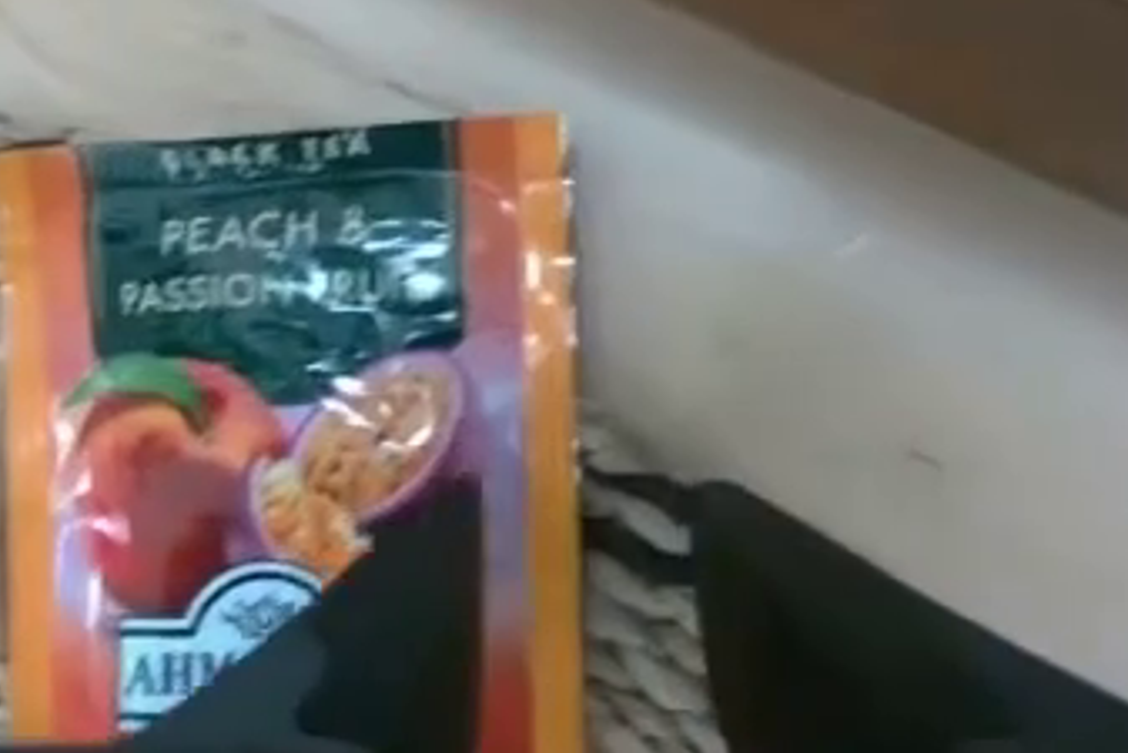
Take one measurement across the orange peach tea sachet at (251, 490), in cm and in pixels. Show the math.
True size ~ 6.4 cm
Edge pixels: (13, 502), (574, 476)
Size in the image = sqrt((574 - 13)**2 + (502 - 476)**2) = 562 px
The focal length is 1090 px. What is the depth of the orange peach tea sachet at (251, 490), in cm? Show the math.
Depth = focal length * true size / size in the image = 1090 * 6.4 / 562 = 12.4 cm
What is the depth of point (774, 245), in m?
0.118
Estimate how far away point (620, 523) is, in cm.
11.6
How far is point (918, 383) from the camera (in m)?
0.115
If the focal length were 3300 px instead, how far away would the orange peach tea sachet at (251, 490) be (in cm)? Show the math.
Depth = focal length * true size / size in the image = 3300 * 6.4 / 562 = 37.6 cm
